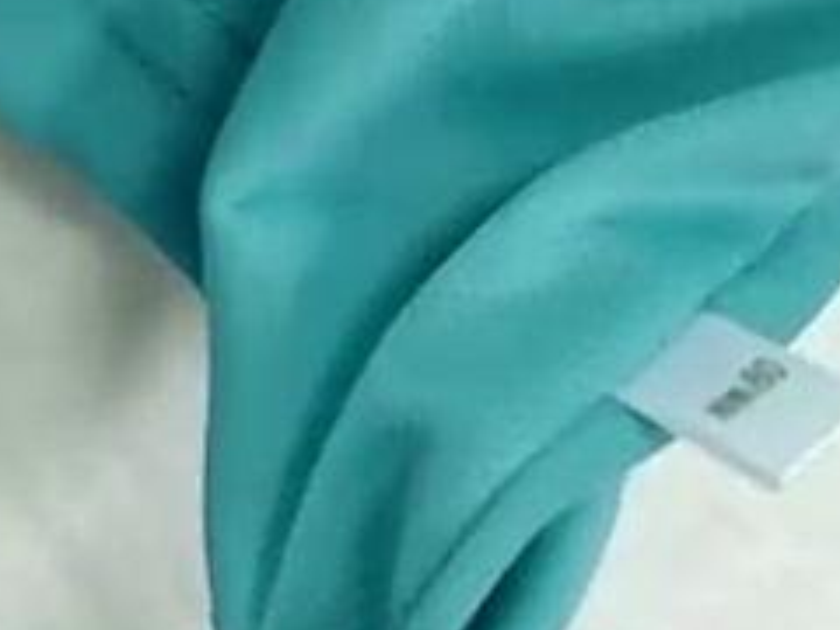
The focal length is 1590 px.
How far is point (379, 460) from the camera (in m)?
0.134
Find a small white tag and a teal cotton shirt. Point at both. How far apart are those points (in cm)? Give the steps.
Small white tag: pixel (726, 390), depth: about 13.6 cm
Teal cotton shirt: pixel (509, 15), depth: about 13.7 cm
Offset across the image: about 3.7 cm
Depth offset = 13.7 - 13.6 = 0.1 cm
Distance = sqrt(offset across the image^2 + depth offset^2) = sqrt(3.7^2 + 0.1^2) = 3.7 cm
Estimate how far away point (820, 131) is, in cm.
14.3
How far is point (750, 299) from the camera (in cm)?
14.8
